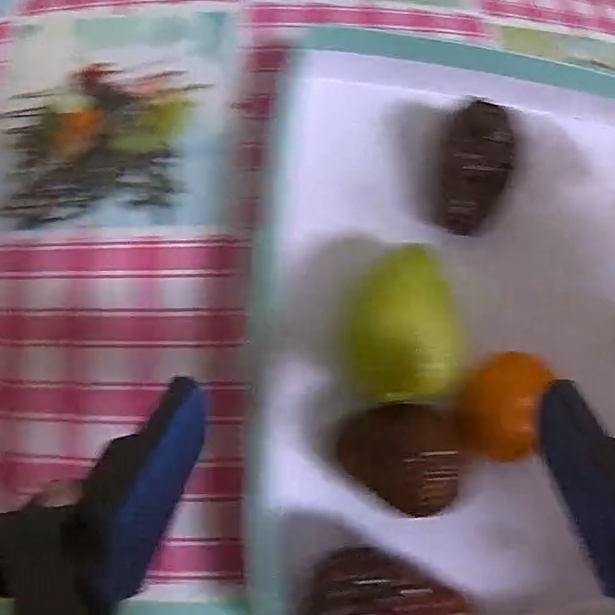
Query: From the camera's angle, does the green pear at (403, 323) head right if it's pushed at the orange at (501, 408)?
Result: yes
Query: Which side of the dark brown fruit at (403, 457), right or left from the camera's view, can a gripper come in from sideways with no risk of bumping the orange at (501, 408)?
Result: left
Query: With pixel columns counted from the left edge, is the green pear at (403, 323)'s column minus the centre column positive or negative?
Result: positive
Query: In a 1x2 grid whose cells are indexed by increasing x, which cell contains the dark brown fruit at (403, 457), column 1 or column 0?
Result: column 1
